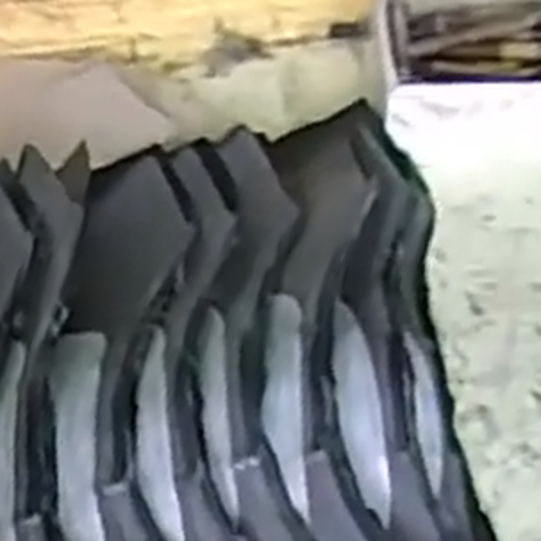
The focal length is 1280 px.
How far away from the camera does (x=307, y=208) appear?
59.9cm

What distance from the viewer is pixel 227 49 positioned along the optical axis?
2.317 feet

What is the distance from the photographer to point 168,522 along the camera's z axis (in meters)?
0.481

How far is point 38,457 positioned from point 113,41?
0.924 ft

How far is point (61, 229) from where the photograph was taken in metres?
0.560

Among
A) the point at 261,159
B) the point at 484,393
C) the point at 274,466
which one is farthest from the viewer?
the point at 261,159

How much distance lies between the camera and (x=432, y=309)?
0.599 metres

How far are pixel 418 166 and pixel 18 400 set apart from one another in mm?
239

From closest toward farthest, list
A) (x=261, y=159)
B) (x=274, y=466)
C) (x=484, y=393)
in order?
(x=274, y=466) → (x=484, y=393) → (x=261, y=159)

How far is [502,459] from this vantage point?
21.57 inches

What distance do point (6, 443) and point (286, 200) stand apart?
180 millimetres

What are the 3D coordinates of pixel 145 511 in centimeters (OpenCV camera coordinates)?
(-4.8, 9.2, 48.3)

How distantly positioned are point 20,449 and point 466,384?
20.1cm

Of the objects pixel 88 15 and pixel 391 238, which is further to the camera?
pixel 88 15

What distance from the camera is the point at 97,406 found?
0.502 m

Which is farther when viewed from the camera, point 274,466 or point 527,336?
point 527,336

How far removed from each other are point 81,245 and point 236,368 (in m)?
0.105

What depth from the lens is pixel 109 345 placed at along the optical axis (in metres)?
0.542

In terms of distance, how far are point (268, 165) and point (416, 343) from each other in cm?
13.0

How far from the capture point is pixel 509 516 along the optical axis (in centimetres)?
52.6

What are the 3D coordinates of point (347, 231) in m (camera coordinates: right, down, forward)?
(0.035, -0.018, 0.582)

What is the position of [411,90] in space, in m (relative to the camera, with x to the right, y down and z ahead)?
(0.068, -0.086, 0.621)
